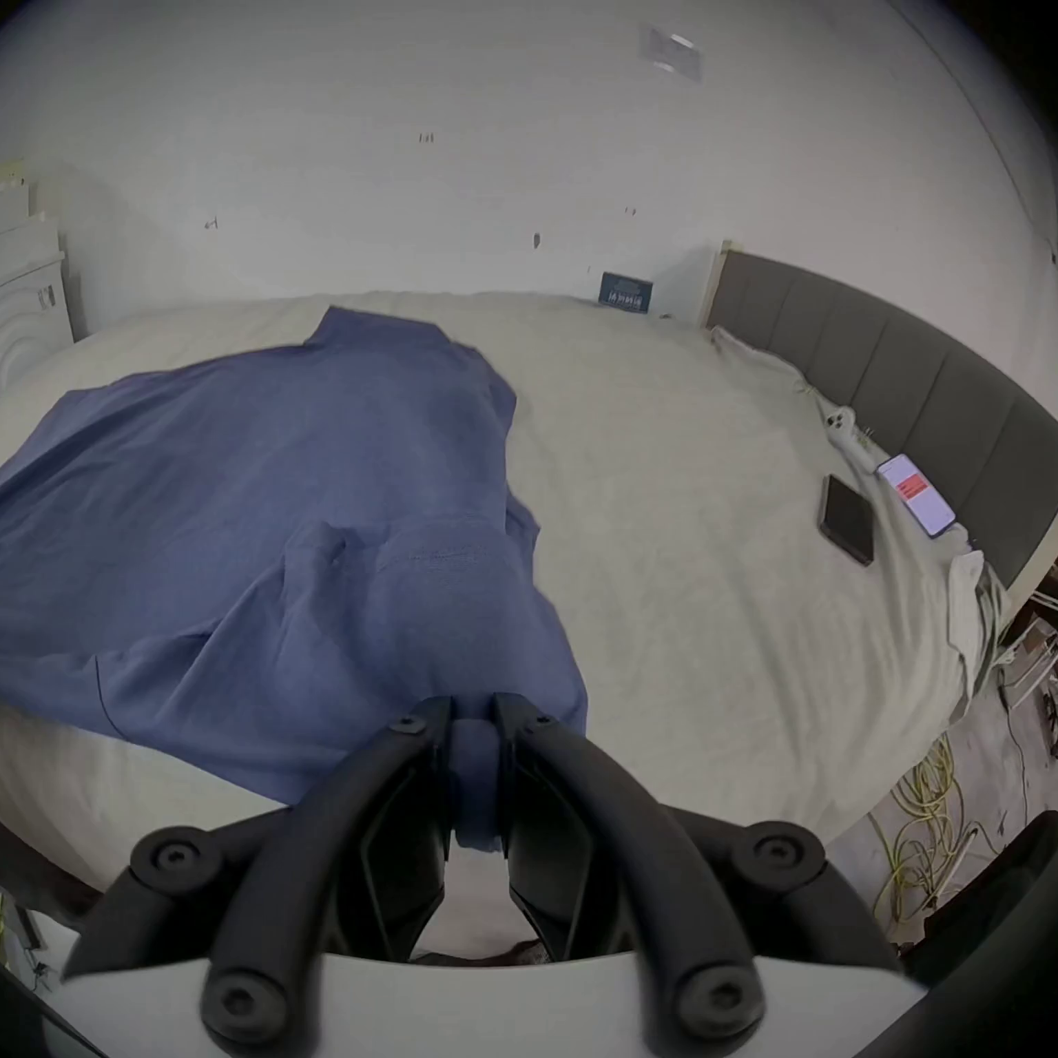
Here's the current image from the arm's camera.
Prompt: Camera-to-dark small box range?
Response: ~1032 millimetres

